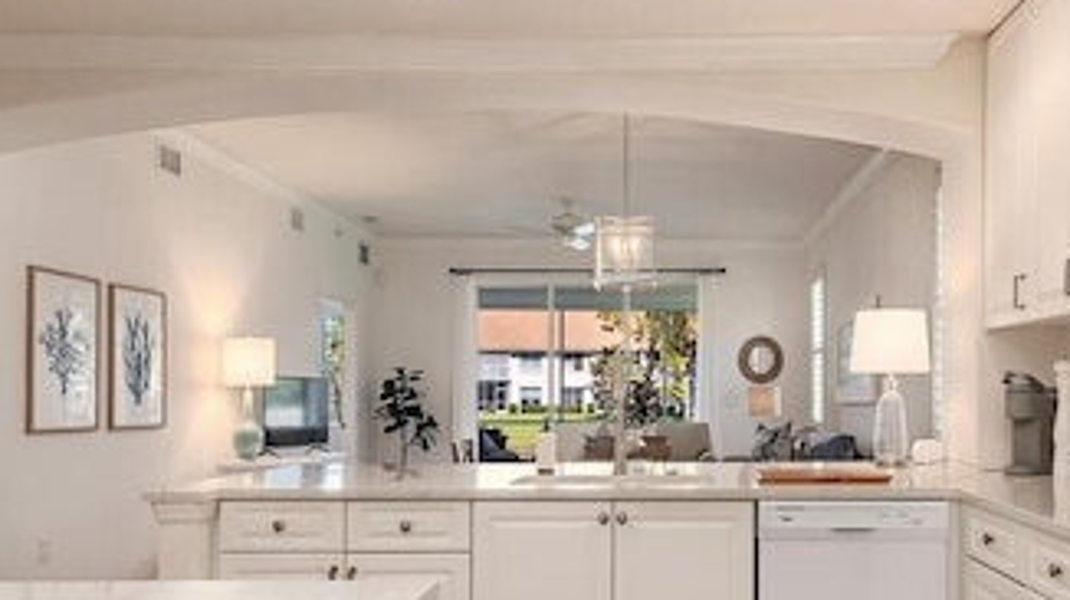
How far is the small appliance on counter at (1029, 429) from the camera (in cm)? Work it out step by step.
Edge pixels: (1029, 373), (1029, 476)
Real span ≈ 33.4 cm
Span in the image = 476 - 373 = 103 px
Focal length ≈ 1050 px
Distance from the camera = focal length × real span / span in the image = 1050 × 33.4 / 103 = 340.5 cm
